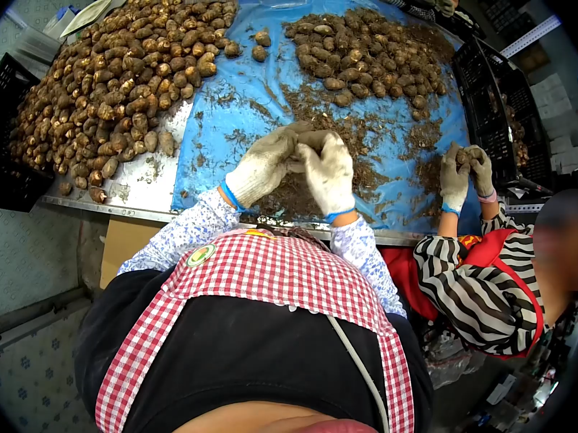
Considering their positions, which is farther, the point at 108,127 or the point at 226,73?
the point at 226,73

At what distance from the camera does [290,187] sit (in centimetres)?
52.1

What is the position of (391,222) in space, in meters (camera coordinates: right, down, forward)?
(0.276, 0.015, 0.554)

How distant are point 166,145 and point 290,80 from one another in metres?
0.376

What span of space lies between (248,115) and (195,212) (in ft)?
1.061

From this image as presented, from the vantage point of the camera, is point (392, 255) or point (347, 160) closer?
point (347, 160)

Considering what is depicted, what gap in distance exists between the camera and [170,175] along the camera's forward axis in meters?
0.503

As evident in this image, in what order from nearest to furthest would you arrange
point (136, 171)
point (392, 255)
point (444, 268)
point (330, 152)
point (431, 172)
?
point (330, 152) < point (444, 268) < point (136, 171) < point (431, 172) < point (392, 255)

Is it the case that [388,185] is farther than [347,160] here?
Yes

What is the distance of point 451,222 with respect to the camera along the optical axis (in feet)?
1.387

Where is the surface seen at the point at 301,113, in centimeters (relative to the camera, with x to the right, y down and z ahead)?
(3.3, -26.4, 53.2)

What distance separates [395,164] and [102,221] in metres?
1.693

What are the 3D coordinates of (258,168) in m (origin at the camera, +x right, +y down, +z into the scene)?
(-0.044, -0.070, 0.319)

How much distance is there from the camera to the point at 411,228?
0.567 metres

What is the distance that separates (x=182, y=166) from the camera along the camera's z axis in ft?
1.650

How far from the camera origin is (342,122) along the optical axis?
1.786 feet

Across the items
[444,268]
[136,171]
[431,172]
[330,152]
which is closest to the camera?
[330,152]

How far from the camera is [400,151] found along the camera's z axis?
1.867 ft

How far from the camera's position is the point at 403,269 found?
23.30 inches

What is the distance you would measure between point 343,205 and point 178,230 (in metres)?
0.255

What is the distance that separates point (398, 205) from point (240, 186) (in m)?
0.444

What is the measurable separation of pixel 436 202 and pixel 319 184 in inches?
19.21

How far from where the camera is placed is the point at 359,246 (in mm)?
334
